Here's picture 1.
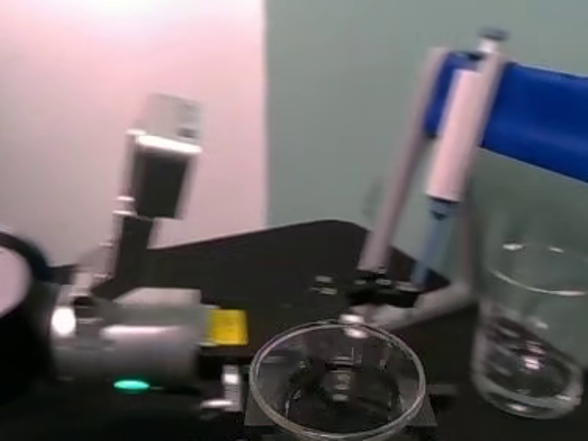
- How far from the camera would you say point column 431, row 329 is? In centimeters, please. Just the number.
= 61.5
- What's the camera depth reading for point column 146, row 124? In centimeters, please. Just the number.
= 25.3
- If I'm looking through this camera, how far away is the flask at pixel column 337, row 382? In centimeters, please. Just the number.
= 17.6
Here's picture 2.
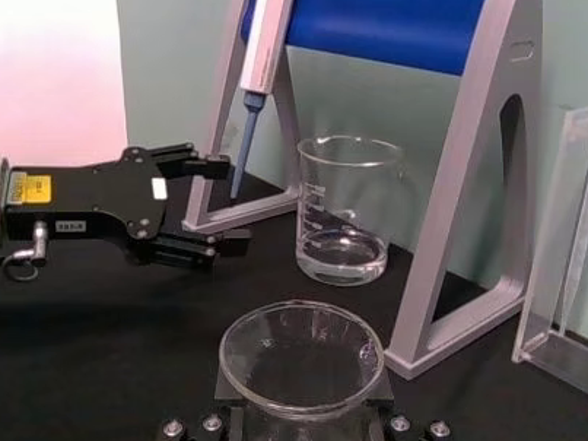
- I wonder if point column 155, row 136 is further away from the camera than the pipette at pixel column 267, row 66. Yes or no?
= Yes
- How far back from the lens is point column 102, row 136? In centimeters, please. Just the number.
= 109.0
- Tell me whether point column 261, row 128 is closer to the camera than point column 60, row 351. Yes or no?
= No
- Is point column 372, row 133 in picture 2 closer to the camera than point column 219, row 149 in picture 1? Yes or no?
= Yes
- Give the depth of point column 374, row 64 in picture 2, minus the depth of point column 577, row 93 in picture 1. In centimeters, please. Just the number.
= 15.9
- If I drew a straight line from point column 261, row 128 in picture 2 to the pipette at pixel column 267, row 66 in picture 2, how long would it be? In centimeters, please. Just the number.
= 25.3
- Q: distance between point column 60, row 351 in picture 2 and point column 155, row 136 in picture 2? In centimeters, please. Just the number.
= 65.6
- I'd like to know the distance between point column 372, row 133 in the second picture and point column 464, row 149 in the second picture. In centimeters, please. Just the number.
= 23.9
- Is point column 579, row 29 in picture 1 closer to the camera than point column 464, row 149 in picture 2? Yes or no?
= No
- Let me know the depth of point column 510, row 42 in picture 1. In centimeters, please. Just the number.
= 58.1
